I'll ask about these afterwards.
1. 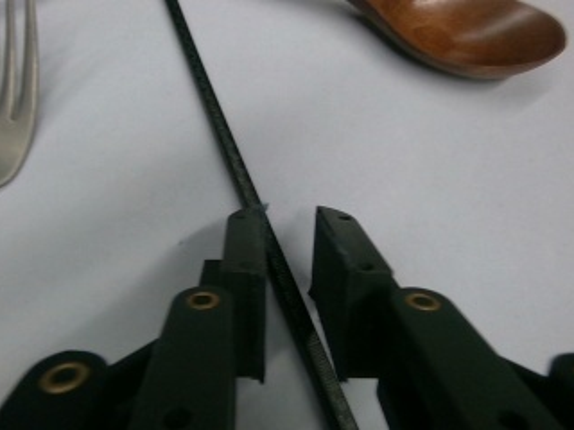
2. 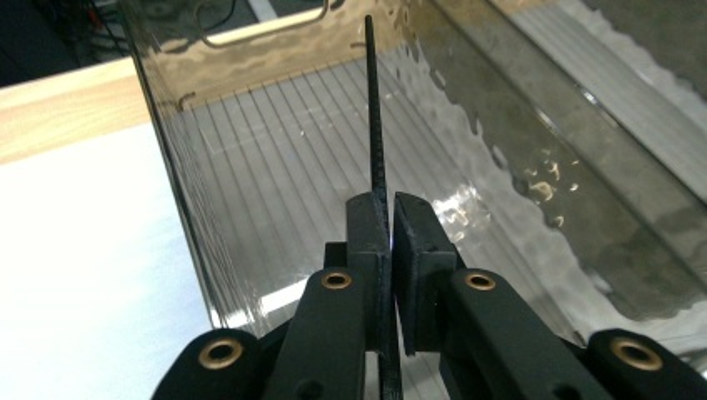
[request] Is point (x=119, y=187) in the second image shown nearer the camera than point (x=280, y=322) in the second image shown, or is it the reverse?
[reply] Point (x=280, y=322) in the second image shown
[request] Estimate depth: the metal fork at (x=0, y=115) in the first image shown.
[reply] About 0.117m
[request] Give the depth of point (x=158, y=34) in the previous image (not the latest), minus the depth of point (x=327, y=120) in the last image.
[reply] -0.105m
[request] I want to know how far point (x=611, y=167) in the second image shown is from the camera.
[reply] About 0.166m
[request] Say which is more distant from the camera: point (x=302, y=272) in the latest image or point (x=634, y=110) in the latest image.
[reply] Point (x=634, y=110) in the latest image
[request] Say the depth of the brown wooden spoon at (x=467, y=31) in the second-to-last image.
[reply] About 0.151m
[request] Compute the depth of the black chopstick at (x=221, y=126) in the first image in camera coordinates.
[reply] About 0.131m
